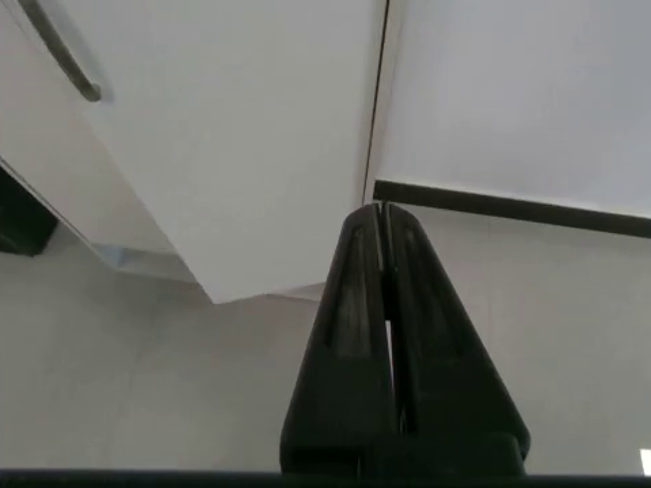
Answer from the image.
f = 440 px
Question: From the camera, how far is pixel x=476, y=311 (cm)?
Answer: I'd say 103.6 cm.

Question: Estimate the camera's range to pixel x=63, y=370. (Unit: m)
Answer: 1.034 m, roughly.

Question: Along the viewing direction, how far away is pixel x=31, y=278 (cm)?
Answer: Estimated at 112.9 cm.

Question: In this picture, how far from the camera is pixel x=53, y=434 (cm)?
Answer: Around 97.6 cm.

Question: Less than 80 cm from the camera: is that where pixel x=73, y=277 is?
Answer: no

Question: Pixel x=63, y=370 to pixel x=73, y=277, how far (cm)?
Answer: 22.9 cm or so.

